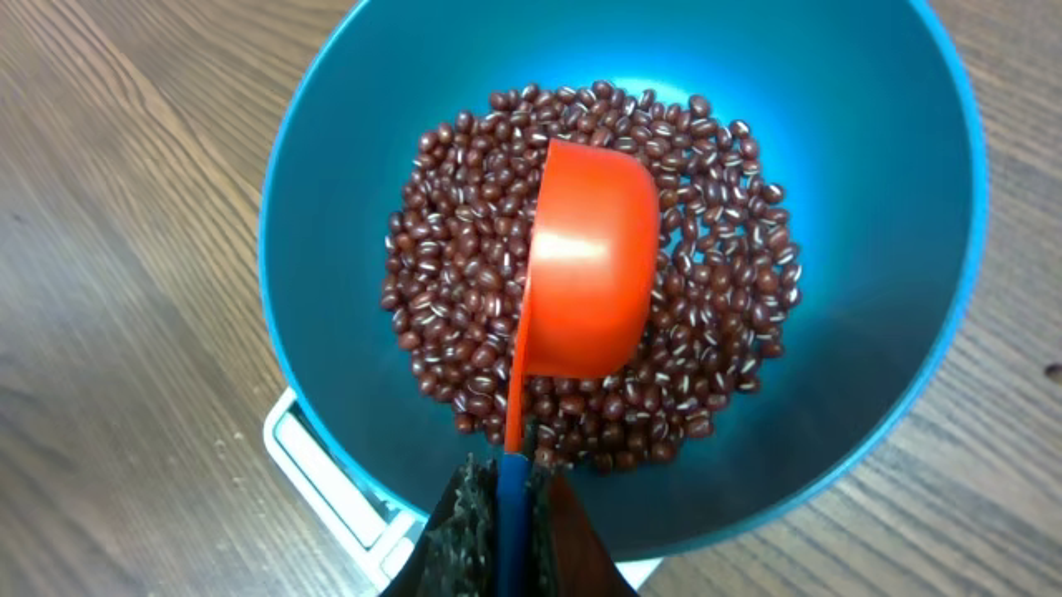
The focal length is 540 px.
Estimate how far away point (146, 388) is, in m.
0.273
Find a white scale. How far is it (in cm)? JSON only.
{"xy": [374, 528], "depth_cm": 21.0}
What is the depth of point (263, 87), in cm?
29.7
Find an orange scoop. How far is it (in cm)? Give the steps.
Location: (591, 262)
Opposite edges: (524, 294), (646, 313)
Size in the image = √((646 − 524)² + (313 − 294)²) = 123 px
Real size ≈ 2.9 cm
Depth = focal length × real size / size in the image = 540 × 2.9 / 123 = 12.7 cm
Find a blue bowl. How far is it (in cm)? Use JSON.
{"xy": [835, 72], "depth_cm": 13.7}
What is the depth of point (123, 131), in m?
0.318
